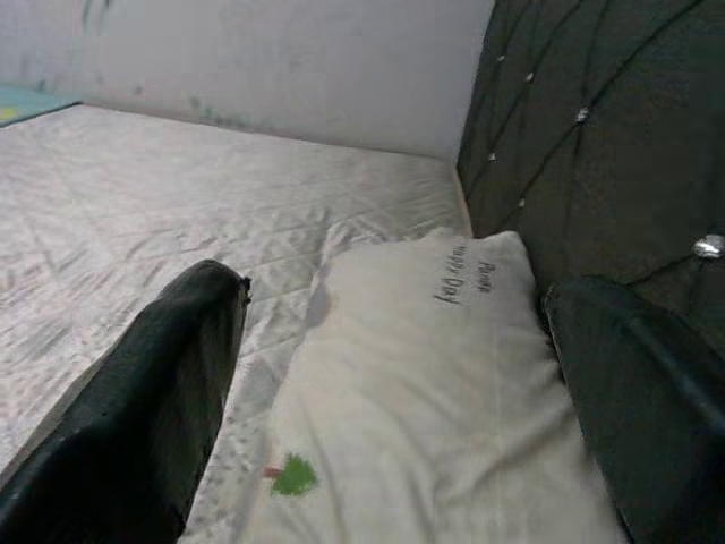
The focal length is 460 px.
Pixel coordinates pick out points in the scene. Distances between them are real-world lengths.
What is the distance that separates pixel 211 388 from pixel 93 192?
1080mm

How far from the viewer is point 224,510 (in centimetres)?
47.7

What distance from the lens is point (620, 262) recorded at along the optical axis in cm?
44.3

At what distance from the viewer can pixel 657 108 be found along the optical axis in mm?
423

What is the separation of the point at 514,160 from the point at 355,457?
623mm

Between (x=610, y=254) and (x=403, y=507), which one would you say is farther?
(x=610, y=254)

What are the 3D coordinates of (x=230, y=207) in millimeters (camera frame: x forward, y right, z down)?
(1008, -286, -135)

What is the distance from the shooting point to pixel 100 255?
2.644 feet

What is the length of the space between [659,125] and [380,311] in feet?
1.042

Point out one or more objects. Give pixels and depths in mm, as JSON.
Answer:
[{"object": "pillow", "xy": [431, 387], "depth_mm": 413}]

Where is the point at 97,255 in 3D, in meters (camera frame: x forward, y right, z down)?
(0.805, -0.459, -0.025)

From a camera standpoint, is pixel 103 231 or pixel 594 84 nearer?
pixel 594 84

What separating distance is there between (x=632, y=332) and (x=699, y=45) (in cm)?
43.5

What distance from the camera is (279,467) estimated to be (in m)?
0.391

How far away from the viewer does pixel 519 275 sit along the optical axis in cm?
60.9

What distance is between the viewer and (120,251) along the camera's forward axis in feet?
2.700

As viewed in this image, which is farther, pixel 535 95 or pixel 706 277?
pixel 535 95

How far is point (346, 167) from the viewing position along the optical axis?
1283 millimetres
